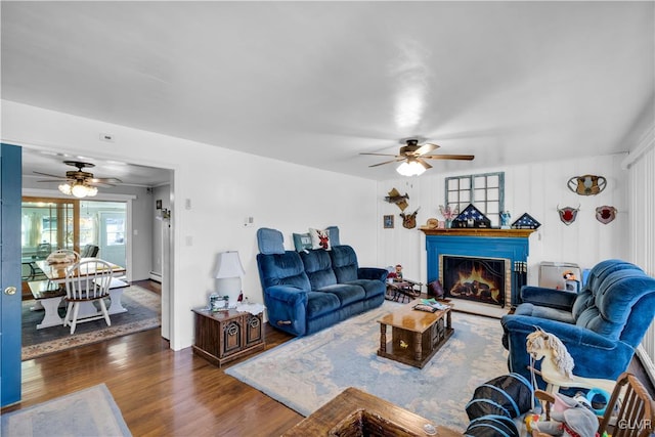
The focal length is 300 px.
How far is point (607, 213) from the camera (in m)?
4.410
